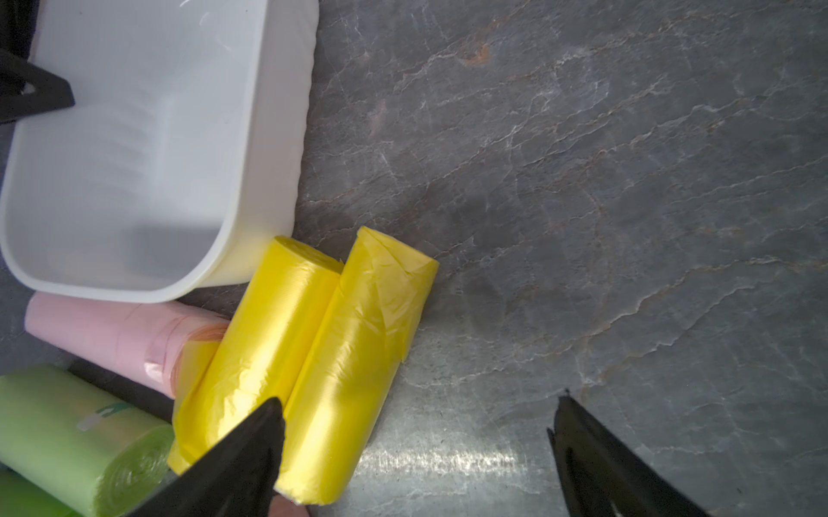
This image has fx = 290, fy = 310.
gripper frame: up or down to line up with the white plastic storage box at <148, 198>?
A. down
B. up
B. up

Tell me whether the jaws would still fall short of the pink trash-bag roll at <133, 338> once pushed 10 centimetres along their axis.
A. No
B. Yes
A. No

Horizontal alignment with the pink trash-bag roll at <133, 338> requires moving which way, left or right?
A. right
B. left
B. left

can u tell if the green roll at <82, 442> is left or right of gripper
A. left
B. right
A. left

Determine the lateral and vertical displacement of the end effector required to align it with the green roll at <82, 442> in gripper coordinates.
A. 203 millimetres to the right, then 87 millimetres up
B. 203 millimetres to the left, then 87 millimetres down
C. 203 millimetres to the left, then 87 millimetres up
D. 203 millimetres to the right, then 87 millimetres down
B. 203 millimetres to the left, then 87 millimetres down

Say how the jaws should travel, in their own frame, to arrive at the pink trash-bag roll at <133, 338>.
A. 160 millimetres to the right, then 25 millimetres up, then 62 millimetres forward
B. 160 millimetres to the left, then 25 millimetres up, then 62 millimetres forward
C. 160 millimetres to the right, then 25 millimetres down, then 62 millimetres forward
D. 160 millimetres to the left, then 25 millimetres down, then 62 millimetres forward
D. 160 millimetres to the left, then 25 millimetres down, then 62 millimetres forward

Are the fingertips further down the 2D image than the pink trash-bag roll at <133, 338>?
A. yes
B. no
A. yes

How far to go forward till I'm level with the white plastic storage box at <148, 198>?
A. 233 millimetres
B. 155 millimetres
B. 155 millimetres

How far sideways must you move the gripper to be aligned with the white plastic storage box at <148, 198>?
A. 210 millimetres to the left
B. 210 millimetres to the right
A. 210 millimetres to the left

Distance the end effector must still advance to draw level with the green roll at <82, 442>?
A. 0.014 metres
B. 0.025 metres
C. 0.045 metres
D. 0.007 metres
C. 0.045 metres

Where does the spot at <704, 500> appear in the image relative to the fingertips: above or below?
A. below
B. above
A. below

